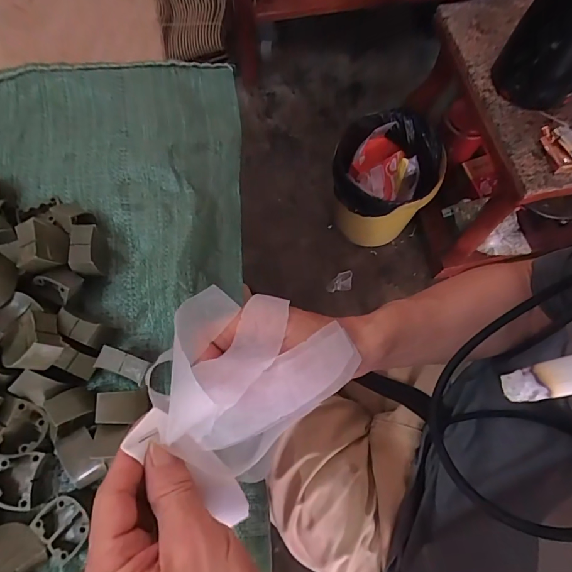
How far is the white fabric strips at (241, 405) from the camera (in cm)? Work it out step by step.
Endpoints: (341, 326), (207, 509)
Real size ≈ 14.0 cm
Size in the image = √((341 - 207)² + (509 - 326)²) = 227 px
Focal length ≈ 380 px
Depth = focal length · real size / size in the image = 380 · 14.0 / 227 = 23.4 cm
